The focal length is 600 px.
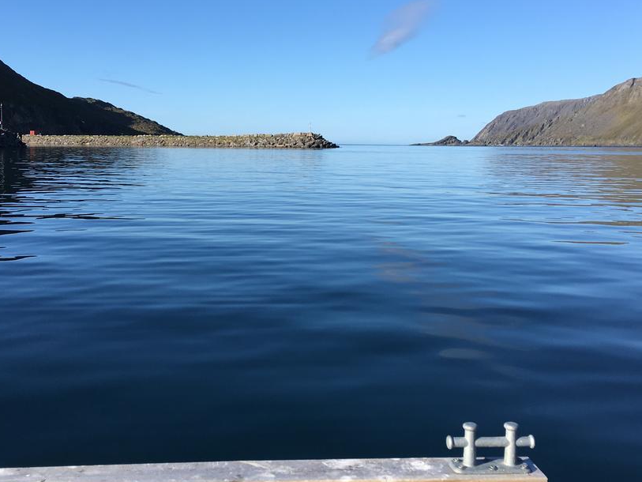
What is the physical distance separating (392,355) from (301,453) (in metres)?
2.73

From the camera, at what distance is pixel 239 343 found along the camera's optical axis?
822 centimetres

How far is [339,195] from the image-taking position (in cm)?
3040

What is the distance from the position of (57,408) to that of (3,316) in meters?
3.91

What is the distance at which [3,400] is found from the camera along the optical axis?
6.39m

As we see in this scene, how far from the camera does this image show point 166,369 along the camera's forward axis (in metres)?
7.26

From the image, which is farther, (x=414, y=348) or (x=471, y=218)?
(x=471, y=218)

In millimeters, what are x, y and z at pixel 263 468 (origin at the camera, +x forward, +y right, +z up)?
(4378, -415, -1620)

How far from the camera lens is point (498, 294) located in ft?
36.6

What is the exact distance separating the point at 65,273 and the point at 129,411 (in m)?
7.17

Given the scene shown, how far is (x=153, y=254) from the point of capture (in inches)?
567

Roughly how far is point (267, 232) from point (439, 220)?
6.84m

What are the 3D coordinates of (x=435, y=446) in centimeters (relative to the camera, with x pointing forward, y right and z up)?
(571, 105, -189)

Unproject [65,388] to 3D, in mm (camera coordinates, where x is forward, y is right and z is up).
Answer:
(6708, -2857, -1637)

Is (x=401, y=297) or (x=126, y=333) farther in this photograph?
(x=401, y=297)

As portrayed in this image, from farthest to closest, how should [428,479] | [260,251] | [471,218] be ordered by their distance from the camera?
[471,218] → [260,251] → [428,479]

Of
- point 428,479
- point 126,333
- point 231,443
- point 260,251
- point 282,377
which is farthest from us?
point 260,251

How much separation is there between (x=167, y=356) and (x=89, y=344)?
126 centimetres

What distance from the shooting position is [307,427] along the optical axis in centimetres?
588

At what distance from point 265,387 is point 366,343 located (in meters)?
2.01

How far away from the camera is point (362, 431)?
5871 millimetres

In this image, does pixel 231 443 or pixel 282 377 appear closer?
pixel 231 443

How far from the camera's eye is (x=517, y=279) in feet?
40.5
